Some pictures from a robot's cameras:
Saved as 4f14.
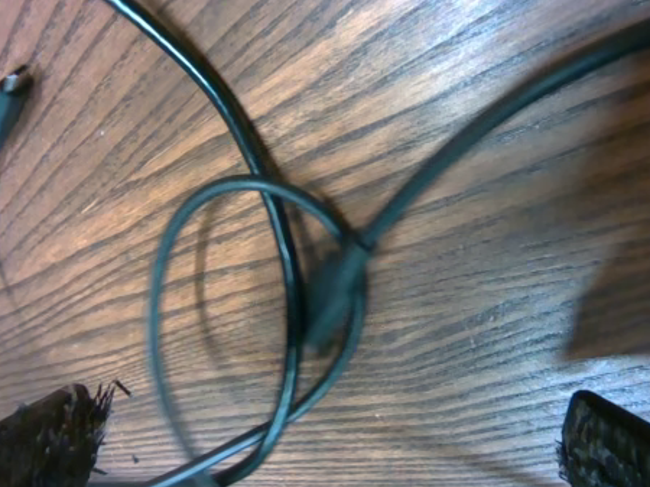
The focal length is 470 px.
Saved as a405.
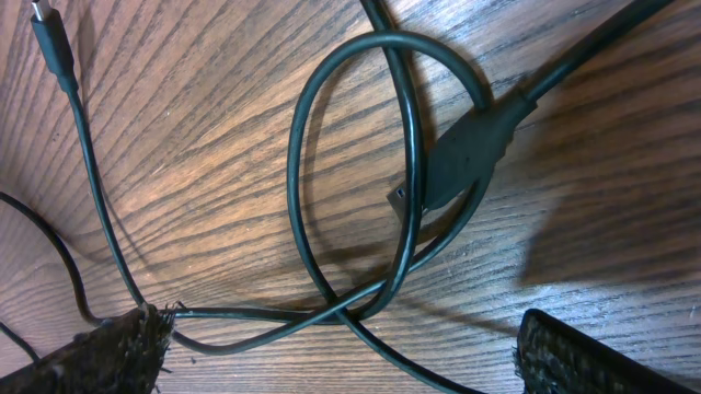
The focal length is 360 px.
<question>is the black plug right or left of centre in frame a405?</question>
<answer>left</answer>
